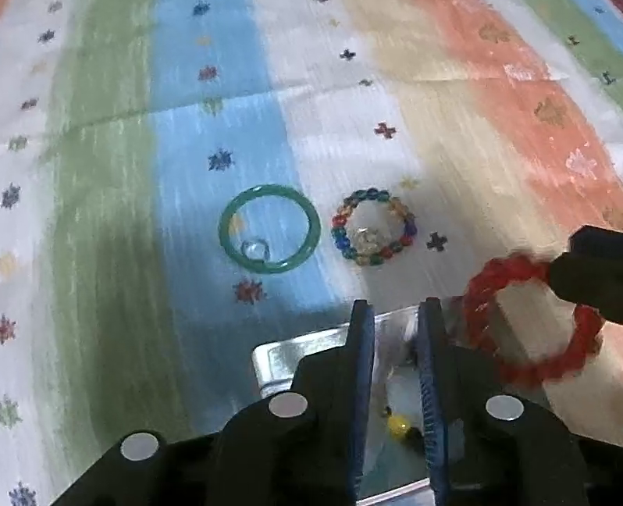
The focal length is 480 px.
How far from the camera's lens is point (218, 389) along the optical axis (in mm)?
288

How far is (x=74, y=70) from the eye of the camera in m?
0.425

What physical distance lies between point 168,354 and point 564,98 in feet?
1.515

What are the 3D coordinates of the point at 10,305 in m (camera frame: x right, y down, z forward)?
(-0.221, 0.044, 0.299)

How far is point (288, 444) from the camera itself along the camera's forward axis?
0.076m

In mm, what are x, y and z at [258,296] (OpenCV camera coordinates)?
(-37, 30, 325)

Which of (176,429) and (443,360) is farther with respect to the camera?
(176,429)

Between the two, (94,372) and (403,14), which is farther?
(403,14)

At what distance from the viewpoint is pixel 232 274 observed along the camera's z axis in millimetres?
332

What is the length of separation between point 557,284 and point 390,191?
23.2cm

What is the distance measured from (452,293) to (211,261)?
17.1cm

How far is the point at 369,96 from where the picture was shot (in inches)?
16.66

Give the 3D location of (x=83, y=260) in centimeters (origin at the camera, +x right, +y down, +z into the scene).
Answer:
(-16.7, 0.9, 32.3)

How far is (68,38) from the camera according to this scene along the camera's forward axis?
1.474ft

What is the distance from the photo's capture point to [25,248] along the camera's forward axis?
0.323 meters

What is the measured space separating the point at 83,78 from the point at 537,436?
0.483 meters

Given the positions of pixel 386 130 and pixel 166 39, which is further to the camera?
pixel 166 39

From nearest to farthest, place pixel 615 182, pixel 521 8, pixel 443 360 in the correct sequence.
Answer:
pixel 443 360
pixel 615 182
pixel 521 8

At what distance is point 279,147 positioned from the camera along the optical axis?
387mm

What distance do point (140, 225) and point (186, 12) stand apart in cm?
28.0

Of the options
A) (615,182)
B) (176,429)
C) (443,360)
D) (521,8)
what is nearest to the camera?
(443,360)

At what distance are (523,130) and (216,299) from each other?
0.323 m

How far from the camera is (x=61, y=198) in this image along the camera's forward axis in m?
0.347
